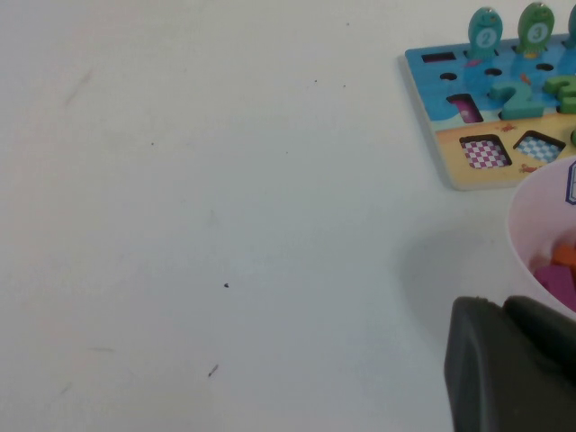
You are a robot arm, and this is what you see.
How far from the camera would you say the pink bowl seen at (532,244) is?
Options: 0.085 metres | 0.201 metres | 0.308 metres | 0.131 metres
0.308 metres

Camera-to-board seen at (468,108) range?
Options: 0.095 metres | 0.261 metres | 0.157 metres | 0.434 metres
0.434 metres

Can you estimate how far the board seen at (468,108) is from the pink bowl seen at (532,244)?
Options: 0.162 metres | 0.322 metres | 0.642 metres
0.162 metres

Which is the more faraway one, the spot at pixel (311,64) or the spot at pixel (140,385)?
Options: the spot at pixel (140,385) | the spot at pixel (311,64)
the spot at pixel (311,64)

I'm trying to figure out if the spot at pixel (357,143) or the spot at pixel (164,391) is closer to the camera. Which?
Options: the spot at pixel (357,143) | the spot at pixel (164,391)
the spot at pixel (164,391)

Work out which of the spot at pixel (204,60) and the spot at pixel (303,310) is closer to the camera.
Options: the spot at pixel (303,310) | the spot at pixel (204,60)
the spot at pixel (303,310)

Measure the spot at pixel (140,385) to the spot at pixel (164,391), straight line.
0.014 metres

